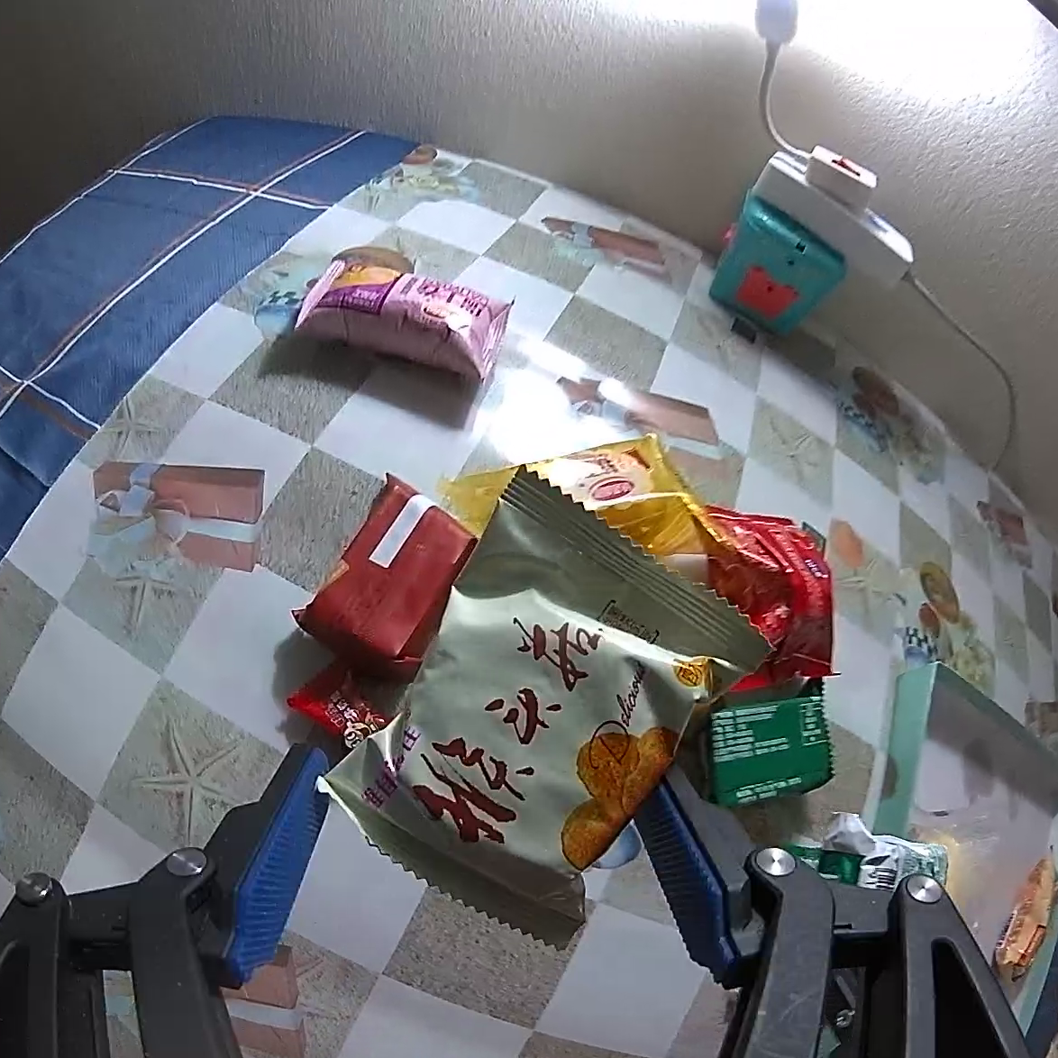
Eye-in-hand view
If a depth image from this camera shows near things brighter, would the pale green snack packet at (x=569, y=668) appear brighter than the pink packet at (x=433, y=322)? -> yes
Suppose a haze effect is added that grows stronger toward the top of the picture; which of the pale green snack packet at (x=569, y=668) or the pink packet at (x=433, y=322) looks hazier? -> the pink packet
